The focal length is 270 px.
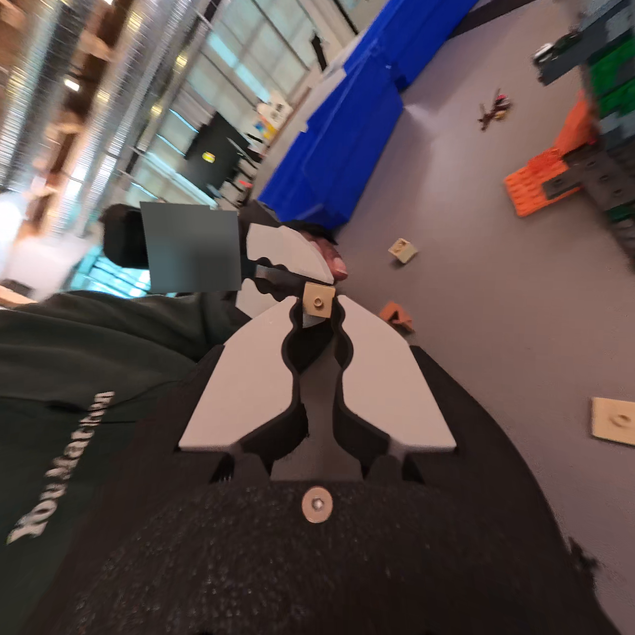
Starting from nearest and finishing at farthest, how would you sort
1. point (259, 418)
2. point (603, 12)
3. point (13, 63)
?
point (259, 418) → point (603, 12) → point (13, 63)

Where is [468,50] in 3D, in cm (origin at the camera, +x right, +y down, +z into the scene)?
(22.4, -39.7, 39.6)

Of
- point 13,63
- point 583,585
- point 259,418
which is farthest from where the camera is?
point 13,63

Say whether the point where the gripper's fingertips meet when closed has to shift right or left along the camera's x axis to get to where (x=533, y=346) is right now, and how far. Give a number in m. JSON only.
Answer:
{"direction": "right", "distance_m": 0.115}

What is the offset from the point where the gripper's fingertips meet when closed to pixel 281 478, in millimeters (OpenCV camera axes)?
(-31, 148, 86)

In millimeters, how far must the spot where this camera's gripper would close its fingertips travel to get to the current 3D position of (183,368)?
284

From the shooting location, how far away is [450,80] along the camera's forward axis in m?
0.39

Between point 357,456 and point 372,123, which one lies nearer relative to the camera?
point 357,456

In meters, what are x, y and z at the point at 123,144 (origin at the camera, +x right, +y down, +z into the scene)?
(-3.298, -2.949, 4.530)

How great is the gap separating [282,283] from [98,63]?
5.89 m

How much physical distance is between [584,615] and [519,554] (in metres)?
0.01

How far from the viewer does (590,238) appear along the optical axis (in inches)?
5.81

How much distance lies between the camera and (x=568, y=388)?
12.3cm

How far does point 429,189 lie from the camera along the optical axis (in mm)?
289

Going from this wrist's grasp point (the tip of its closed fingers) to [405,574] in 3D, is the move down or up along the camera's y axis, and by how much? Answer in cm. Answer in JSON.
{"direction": "down", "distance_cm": 4.9}

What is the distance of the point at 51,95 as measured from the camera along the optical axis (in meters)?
2.67

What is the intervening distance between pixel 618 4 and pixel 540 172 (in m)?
0.08

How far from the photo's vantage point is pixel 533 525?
0.05m

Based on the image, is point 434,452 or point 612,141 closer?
point 434,452

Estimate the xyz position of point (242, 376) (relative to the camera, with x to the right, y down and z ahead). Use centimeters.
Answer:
(-2.3, 1.8, 8.2)

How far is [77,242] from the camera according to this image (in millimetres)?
4430

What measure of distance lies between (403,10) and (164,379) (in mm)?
676

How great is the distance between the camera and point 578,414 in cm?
11.6

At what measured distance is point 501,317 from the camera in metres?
0.16

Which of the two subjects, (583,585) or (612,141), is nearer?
(583,585)

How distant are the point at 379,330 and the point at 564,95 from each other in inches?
10.97

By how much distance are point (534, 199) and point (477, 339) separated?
0.11 metres
